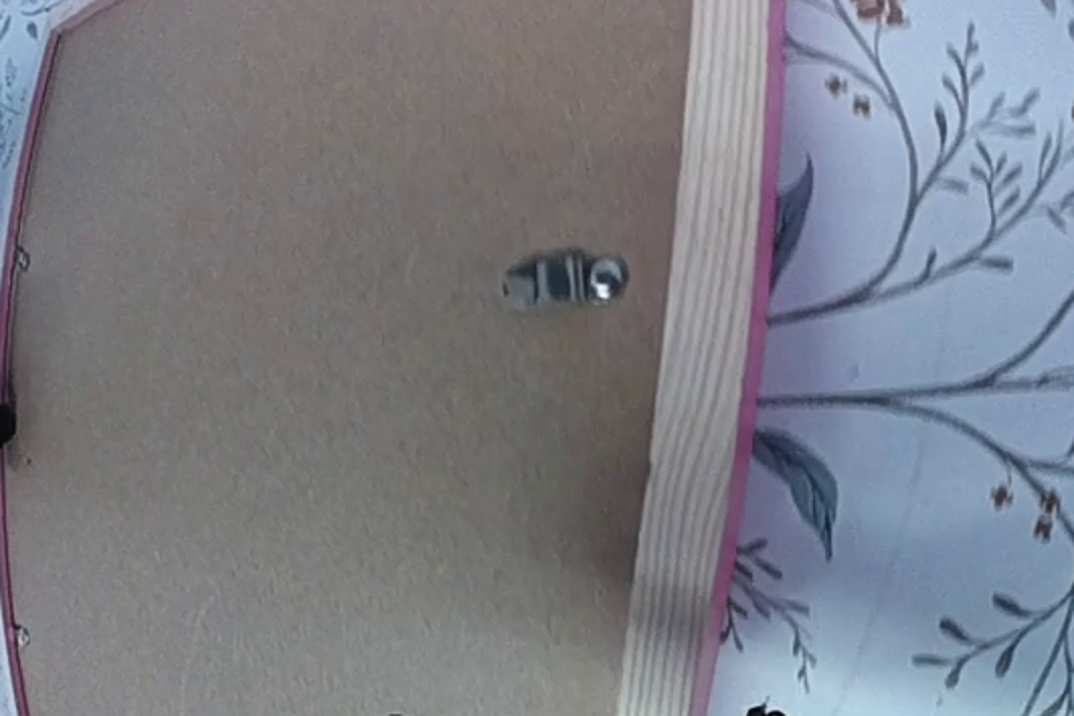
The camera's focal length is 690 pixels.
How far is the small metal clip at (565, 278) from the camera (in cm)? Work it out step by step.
True span: about 1.1 cm
Opposite edges: (564, 251), (567, 303)
Span in the image = sqrt((567 - 564)^2 + (303 - 251)^2) = 52 px
Depth = focal length * true span / span in the image = 690 * 1.1 / 52 = 14.6 cm
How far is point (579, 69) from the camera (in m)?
0.14
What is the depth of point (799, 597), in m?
0.12
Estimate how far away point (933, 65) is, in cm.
11.0
